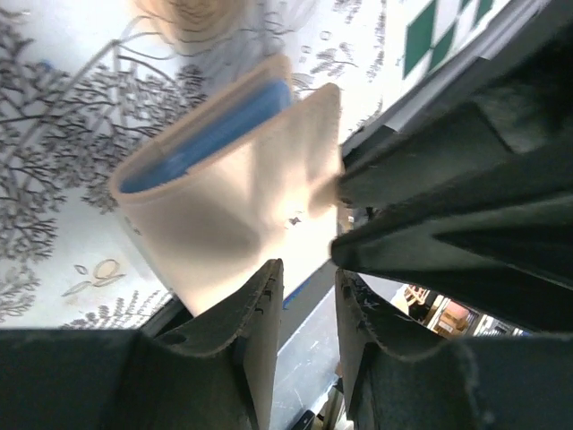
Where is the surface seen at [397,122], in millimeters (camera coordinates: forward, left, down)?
(280, -83, -68)

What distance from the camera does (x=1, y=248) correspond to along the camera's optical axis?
9.5 centimetres

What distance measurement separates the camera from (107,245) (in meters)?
0.120

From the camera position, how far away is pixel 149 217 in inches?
4.31

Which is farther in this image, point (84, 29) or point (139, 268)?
point (139, 268)

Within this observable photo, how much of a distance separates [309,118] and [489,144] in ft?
0.179

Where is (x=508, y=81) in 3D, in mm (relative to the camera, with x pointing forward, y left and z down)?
(93, -56, -34)

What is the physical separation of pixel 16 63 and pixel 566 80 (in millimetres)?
123

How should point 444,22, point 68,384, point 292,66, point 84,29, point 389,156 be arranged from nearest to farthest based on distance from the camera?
point 68,384 < point 84,29 < point 389,156 < point 292,66 < point 444,22

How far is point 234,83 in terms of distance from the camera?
126 millimetres

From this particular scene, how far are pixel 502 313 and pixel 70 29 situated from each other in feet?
0.418

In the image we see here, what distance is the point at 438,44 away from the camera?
0.254 meters

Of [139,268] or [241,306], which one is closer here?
[241,306]

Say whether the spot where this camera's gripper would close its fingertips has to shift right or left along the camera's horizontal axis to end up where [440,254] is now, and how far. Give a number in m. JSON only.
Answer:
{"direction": "right", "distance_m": 0.034}

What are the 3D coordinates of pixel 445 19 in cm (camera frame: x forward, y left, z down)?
(24.3, -10.3, -12.7)

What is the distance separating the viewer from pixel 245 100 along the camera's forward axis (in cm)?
12.8

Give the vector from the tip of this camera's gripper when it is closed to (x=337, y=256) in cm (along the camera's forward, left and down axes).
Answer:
(-3.1, -0.8, -0.8)

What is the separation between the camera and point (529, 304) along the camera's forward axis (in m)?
0.103

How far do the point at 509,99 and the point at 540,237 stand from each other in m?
0.037

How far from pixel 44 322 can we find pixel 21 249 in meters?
0.028

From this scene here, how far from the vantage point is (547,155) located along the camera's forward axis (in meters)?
0.074

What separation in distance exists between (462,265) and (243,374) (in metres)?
0.071

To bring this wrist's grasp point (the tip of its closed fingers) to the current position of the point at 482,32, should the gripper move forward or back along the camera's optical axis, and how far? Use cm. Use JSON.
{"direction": "forward", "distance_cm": 18.1}

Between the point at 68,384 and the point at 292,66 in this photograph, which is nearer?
the point at 68,384

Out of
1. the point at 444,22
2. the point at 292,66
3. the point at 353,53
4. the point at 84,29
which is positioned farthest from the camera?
the point at 444,22

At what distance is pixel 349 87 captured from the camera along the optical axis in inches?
7.47

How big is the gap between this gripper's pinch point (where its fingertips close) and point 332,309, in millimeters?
239
